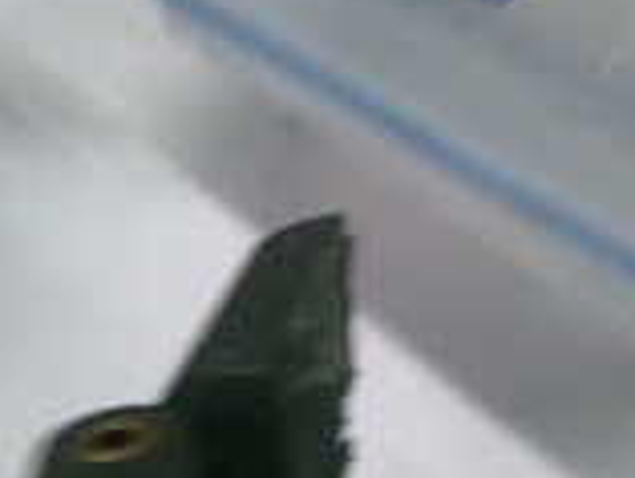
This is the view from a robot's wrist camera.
How much distance lies between the point at <192, 107> and the point at <632, 455>, point to point?
a. 15.9 inches
b. 69.9 inches
c. 33.3 inches
d. 7.6 inches
Answer: d.
How much distance lies between the point at <479, 50> and the point at <430, 83>, point to point?
a. 0.9 inches
b. 0.5 inches
Answer: b.
How much distance lies between the point at <115, 277> and the point at <171, 358>, point to point?
a. 2.8 inches
b. 1.5 inches
Answer: b.
Would you say the point at <171, 358> lies more than 20 inches from where the camera is?
a. No
b. Yes
Answer: a.
Give me the depth of the point at <430, 83>.
a. 7.3 inches
b. 3.6 inches
Answer: a.
Give the depth of the point at <632, 455> relative to the camera.
a. 4.0 inches
b. 7.3 inches
c. 2.1 inches
Answer: b.
